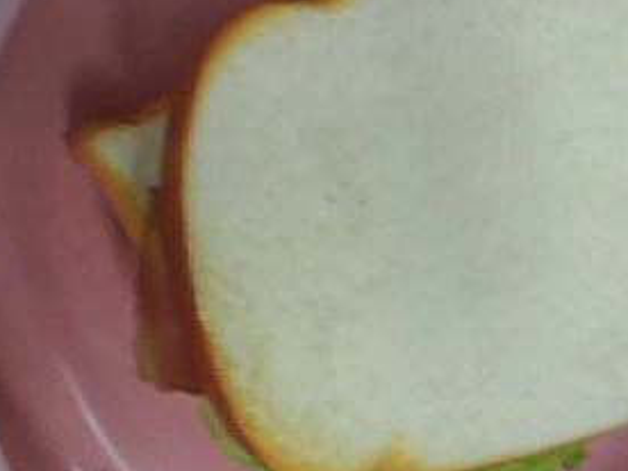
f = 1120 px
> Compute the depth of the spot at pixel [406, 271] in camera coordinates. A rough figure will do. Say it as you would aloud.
twenty-two centimetres
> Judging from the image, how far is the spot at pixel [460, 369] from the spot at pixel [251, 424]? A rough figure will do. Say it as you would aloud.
four centimetres
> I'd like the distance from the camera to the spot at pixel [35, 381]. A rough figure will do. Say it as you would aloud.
twenty-four centimetres
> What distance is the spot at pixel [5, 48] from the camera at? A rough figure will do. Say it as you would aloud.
twenty-two centimetres
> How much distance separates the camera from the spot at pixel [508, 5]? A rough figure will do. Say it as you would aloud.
twenty-two centimetres
